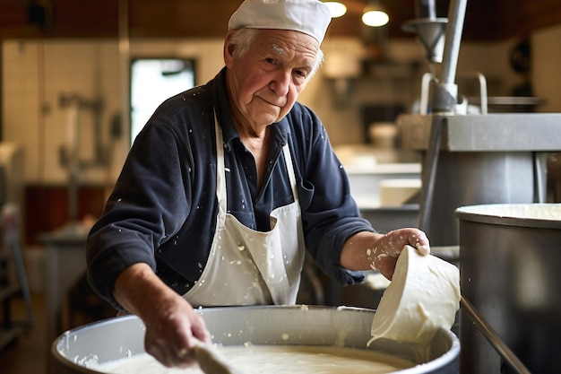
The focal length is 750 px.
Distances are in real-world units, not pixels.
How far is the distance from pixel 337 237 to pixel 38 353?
3.78 metres

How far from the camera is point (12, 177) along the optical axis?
746cm

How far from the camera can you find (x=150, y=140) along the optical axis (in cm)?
148

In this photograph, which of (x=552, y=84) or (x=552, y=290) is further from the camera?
(x=552, y=84)

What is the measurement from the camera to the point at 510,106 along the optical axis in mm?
7094

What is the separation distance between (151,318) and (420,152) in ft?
4.72

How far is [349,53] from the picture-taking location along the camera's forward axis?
25.6 feet

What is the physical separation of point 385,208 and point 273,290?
1.34 metres

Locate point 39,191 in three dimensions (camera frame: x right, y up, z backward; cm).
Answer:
(-250, -5, -776)

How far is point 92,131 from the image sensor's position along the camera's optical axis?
25.3ft

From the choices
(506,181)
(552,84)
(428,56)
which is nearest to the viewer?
(506,181)

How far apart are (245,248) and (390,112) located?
6.44 meters

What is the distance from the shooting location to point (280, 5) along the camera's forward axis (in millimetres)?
1554

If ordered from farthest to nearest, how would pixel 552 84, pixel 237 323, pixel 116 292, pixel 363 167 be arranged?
pixel 552 84
pixel 363 167
pixel 237 323
pixel 116 292

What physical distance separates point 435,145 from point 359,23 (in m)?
5.96

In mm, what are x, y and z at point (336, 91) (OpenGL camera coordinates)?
(586, 993, -7820)

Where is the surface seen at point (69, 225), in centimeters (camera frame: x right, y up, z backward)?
(-133, -24, -472)

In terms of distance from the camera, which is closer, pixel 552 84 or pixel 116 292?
pixel 116 292

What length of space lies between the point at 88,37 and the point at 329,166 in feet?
21.0

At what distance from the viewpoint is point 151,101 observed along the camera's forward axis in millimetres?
7727

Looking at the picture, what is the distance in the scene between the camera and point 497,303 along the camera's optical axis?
1365 mm

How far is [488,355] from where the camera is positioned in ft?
4.71

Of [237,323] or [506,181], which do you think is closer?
[237,323]
